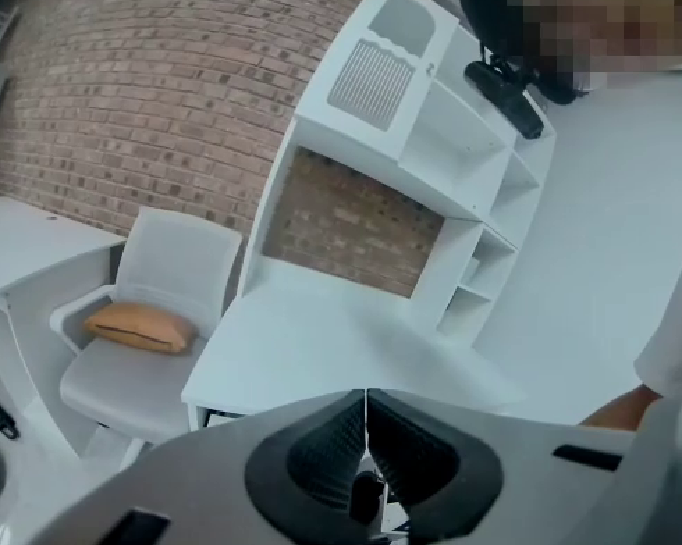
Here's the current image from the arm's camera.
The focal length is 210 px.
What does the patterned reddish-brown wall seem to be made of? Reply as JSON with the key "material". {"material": "brick"}
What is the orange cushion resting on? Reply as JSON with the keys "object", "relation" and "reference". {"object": "orange cushion", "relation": "on", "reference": "white chair"}
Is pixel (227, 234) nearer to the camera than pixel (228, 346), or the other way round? Pixel (228, 346)
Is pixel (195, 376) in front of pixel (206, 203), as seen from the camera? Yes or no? Yes
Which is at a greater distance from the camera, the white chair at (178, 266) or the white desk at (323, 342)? The white chair
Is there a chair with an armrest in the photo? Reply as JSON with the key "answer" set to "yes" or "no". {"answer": "yes"}
